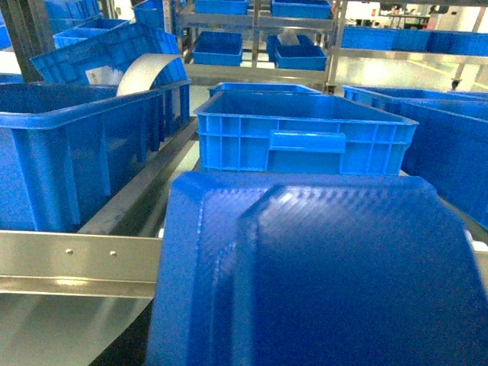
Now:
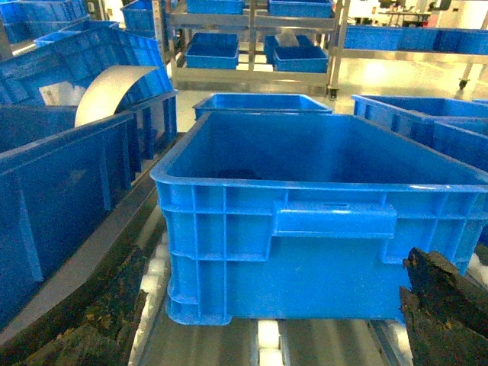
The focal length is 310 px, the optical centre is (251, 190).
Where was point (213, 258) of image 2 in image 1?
[231, 168]
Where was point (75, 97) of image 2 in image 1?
[113, 79]
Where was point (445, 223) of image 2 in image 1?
[380, 147]
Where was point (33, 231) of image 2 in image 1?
[107, 158]
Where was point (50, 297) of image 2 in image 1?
[119, 201]
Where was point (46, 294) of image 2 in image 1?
[116, 200]
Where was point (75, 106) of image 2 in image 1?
[115, 85]
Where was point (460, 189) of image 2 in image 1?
[385, 122]
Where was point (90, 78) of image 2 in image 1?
[127, 63]
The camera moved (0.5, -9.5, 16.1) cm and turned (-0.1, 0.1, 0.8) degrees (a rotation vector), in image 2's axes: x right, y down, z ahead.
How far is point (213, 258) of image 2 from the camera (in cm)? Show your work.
Same point in image 1: (231, 168)
Lens distortion: small
Corrected for the turn = (231, 168) rotated by (0.1, -0.1, -0.8) degrees = (230, 168)
Shift in y = 168 - 258 = -90 px
Pixels from centre = 168 - 190 = -22 px
Depth = (focal length * move down - pixels from centre * move ahead) / shift = (310 * (-9.5) - (-22) * 16.1) / (-90) = (-2945 - (-354.2)) / (-90) = -2590.8 / (-90) = 28.8 cm
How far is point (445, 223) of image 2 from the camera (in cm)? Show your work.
Same point in image 1: (380, 147)
Lens distortion: small
Corrected for the turn = (380, 147) rotated by (0.1, -0.1, -0.8) degrees = (379, 145)
Shift in y = 145 - 223 = -78 px
Pixels from centre = 145 - 190 = -45 px
Depth = (focal length * move down - pixels from centre * move ahead) / shift = (310 * (-9.5) - (-45) * 16.1) / (-78) = (-2945 - (-724.5)) / (-78) = -2220.5 / (-78) = 28.5 cm
